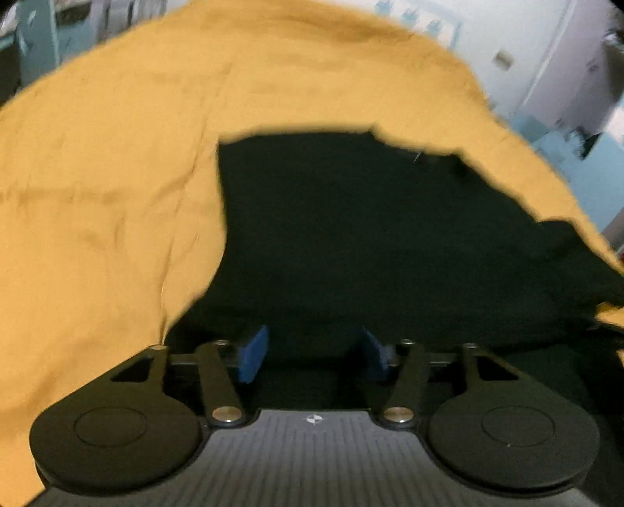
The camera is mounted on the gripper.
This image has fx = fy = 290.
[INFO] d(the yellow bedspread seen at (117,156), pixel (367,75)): 74.3 centimetres
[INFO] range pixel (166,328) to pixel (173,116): 27.8 centimetres
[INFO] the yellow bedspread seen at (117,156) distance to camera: 23.2 centimetres
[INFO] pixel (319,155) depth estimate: 29.4 centimetres
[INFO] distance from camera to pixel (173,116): 30.2 centimetres
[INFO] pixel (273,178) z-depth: 25.6 centimetres
